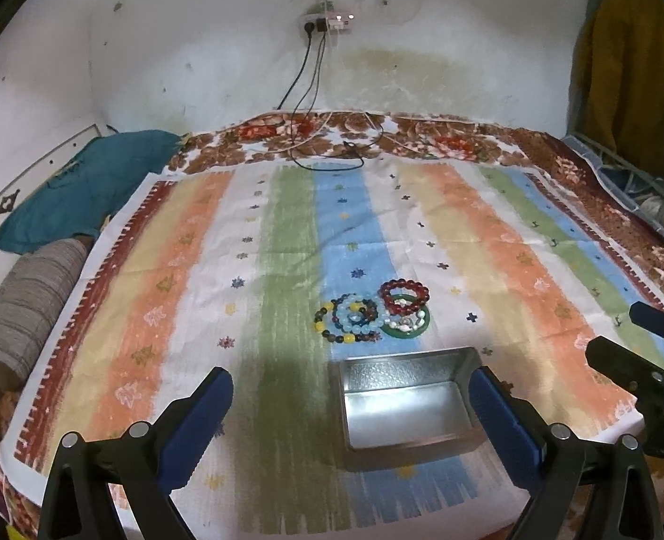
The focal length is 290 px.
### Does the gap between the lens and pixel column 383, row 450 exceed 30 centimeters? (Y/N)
N

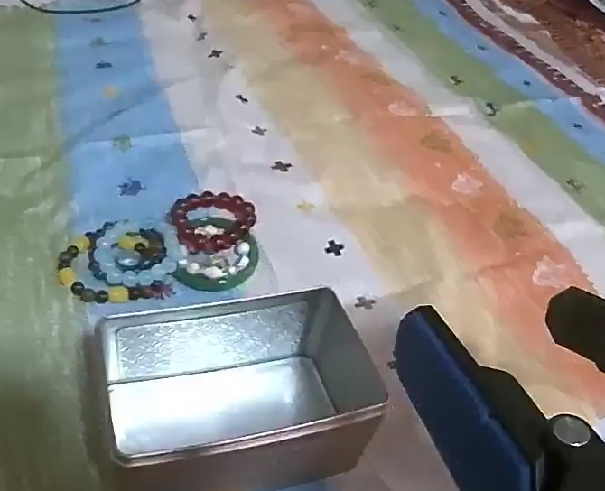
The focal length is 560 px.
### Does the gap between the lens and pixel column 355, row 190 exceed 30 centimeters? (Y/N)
Y

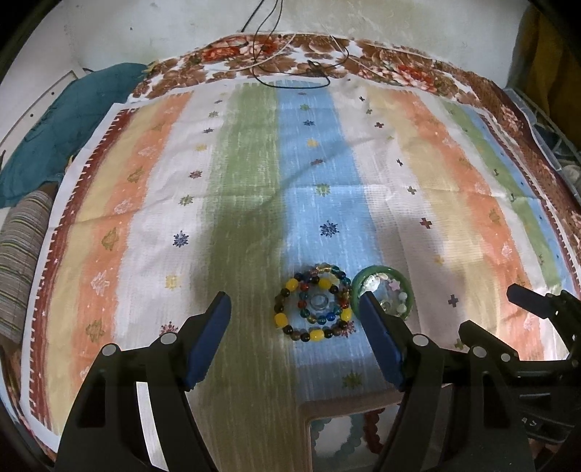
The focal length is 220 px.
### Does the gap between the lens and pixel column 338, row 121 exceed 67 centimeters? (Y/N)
N

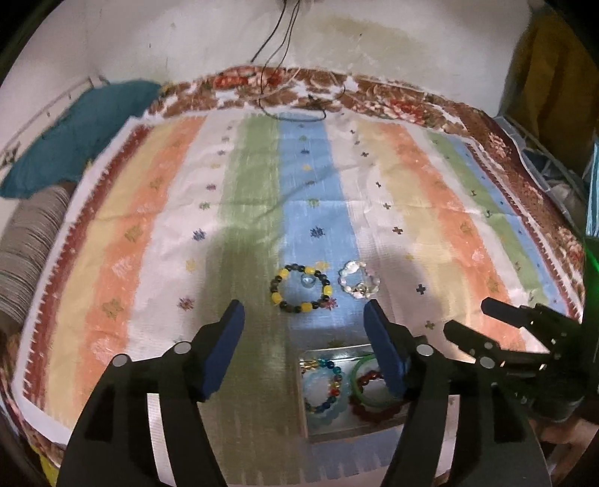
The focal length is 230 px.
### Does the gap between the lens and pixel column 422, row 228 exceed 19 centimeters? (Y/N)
Y

